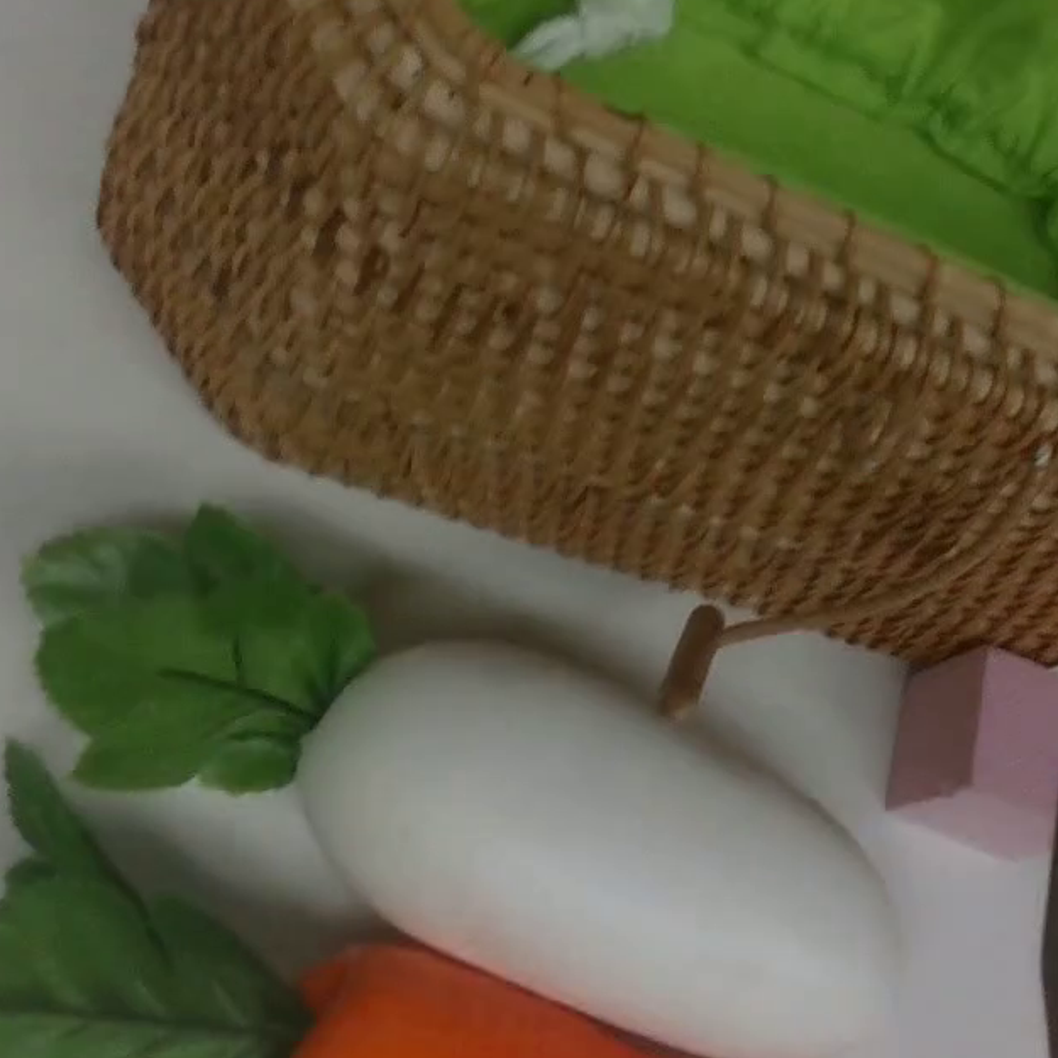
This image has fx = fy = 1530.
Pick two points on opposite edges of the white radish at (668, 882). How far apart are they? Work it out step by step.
Physical size ~ 12.2 cm
Edge pixels: (320, 725), (893, 983)
Apparent size = sqrt((893 - 320)**2 + (983 - 725)**2) = 628 px
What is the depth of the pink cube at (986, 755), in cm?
36.0
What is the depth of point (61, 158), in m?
0.326
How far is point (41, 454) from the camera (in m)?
0.301
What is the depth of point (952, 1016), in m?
0.351
